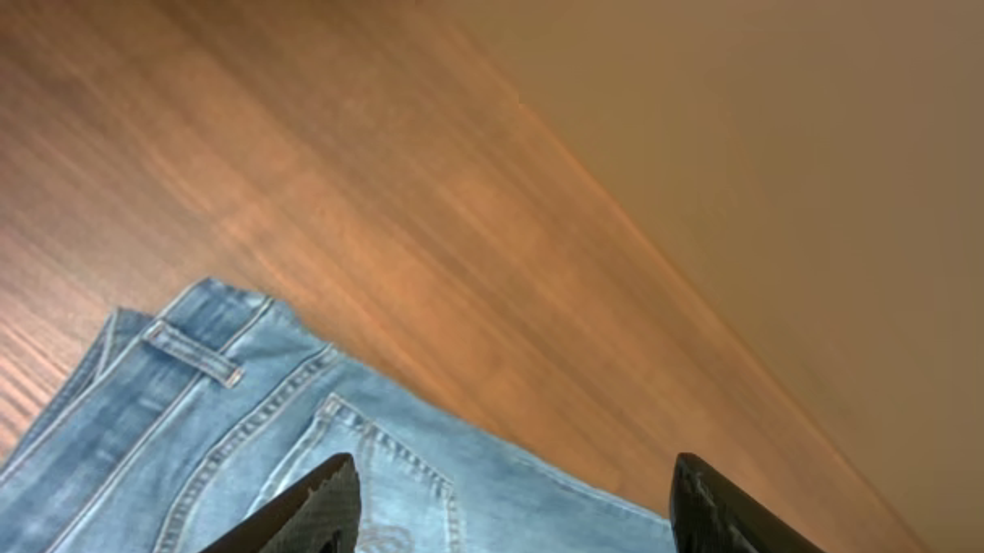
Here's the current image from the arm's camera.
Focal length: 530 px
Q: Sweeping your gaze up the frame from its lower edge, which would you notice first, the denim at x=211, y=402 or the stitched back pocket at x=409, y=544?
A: The stitched back pocket
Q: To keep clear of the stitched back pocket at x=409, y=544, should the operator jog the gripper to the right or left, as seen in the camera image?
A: Right
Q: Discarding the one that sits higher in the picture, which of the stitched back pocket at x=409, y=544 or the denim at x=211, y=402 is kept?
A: The stitched back pocket
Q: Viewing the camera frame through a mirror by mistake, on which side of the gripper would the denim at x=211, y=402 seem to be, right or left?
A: Right
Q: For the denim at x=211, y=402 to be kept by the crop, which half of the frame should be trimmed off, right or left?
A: Right
